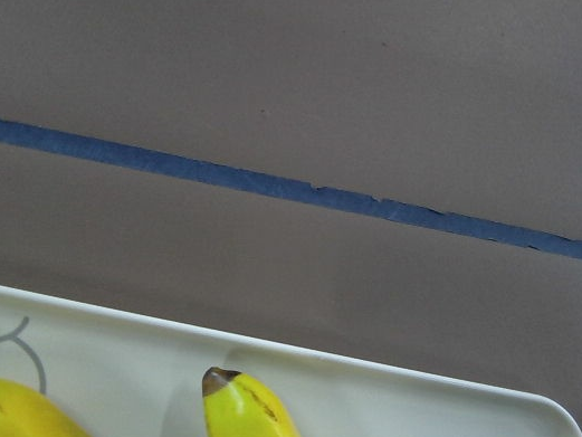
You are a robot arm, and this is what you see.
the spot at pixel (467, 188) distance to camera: 0.261 m
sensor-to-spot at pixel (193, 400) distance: 0.224 m
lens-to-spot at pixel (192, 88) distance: 0.239 m
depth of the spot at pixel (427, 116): 0.261 m
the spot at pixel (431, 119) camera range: 0.261 m
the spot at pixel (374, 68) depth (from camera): 0.258 m
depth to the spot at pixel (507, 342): 0.257 m
